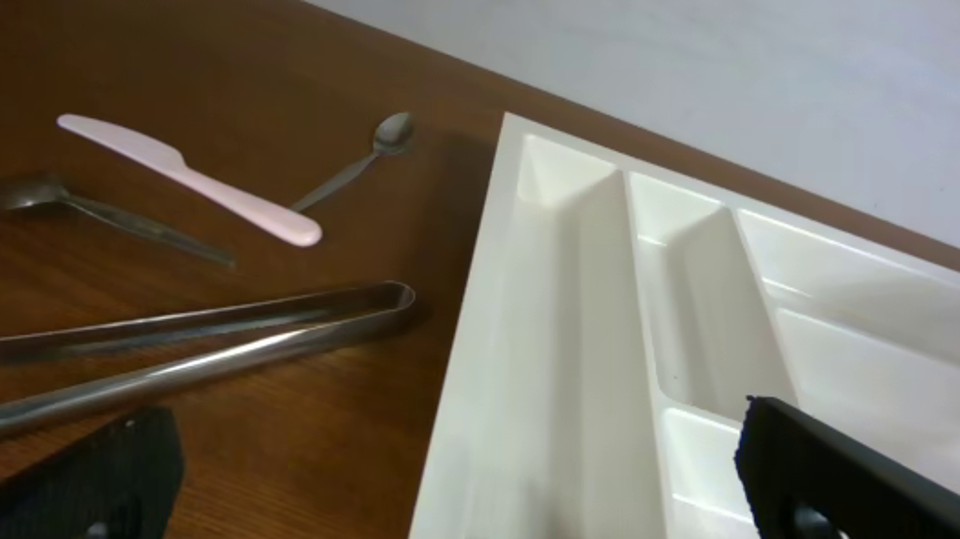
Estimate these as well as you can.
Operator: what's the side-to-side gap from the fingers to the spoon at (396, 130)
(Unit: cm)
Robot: left by 5.4cm
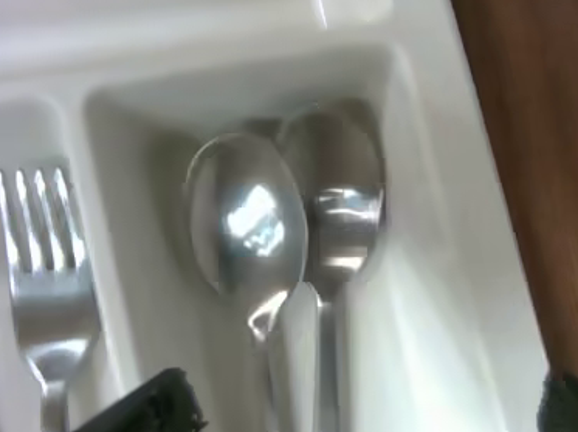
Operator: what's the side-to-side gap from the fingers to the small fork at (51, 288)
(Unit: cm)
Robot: left by 10.5cm
